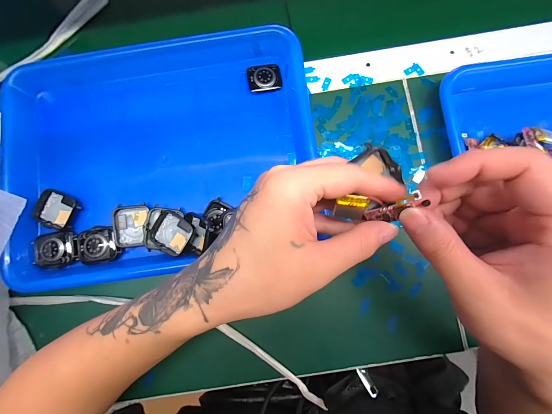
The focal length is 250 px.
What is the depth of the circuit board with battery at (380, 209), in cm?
16.0
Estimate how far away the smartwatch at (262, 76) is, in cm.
29.2
